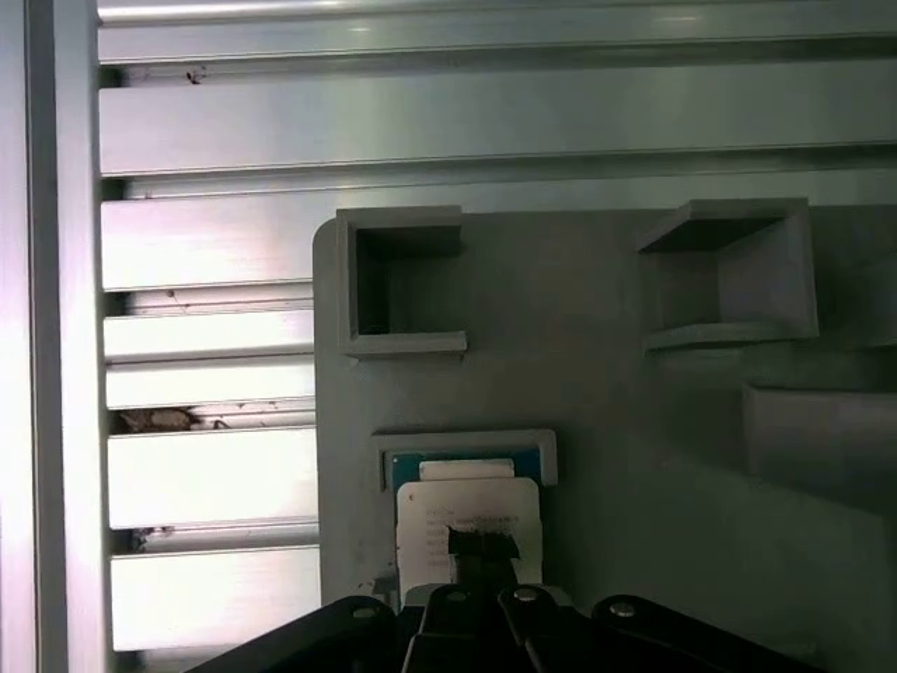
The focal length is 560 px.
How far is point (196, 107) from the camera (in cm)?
19.0
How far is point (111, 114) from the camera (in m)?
0.189
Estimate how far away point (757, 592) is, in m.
0.181
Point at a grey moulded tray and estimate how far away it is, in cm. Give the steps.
Position in the image: (726, 265)
Edges: (646, 278), (812, 266)
Size in pixels = sqrt((812 - 646)^2 + (278 - 266)^2) = 166 px
Real size: about 4.9 cm
Distance = focal length * real size / size in pixels = 560 * 4.9 / 166 = 16.5 cm
